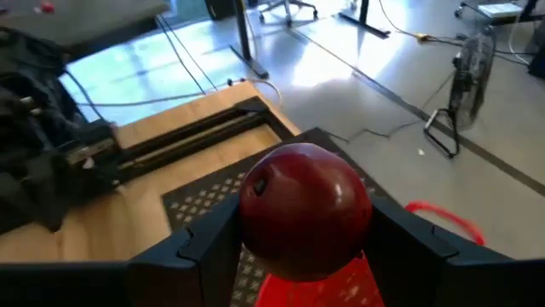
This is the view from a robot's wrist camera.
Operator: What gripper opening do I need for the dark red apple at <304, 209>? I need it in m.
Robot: 0.044
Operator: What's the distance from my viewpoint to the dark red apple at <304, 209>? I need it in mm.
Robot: 84
